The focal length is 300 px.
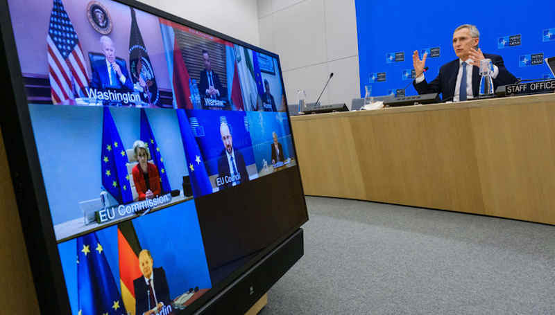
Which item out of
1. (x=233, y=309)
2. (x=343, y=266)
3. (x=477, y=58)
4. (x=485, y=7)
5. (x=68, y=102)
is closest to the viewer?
(x=68, y=102)

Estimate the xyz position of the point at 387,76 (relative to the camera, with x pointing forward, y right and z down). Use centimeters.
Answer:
(453, 165, -122)

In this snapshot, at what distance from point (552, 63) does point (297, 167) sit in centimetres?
212

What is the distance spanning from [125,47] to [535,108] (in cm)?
219

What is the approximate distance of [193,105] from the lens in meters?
0.63

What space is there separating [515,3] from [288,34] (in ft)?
10.7

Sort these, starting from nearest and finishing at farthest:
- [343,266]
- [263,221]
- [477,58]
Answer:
[263,221] → [343,266] → [477,58]

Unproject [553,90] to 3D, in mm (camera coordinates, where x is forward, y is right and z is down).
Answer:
(1812, 1655, -404)

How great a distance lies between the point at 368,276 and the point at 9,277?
50.8 inches

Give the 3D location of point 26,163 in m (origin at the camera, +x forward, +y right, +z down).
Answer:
(0.37, -0.31, 0.01)

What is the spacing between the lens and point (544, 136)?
5.83 ft

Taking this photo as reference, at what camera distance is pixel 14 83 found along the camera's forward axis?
0.36 metres

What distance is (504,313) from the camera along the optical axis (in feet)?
3.50

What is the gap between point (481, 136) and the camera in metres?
1.98

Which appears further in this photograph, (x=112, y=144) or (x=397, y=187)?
(x=397, y=187)

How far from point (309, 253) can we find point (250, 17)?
5.21 meters

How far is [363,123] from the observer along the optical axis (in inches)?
98.0

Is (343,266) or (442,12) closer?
(343,266)

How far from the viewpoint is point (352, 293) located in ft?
4.05

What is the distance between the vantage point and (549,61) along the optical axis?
2.01 meters

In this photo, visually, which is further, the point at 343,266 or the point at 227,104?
the point at 343,266

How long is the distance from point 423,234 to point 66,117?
6.28 feet

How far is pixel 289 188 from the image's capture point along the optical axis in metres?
0.92
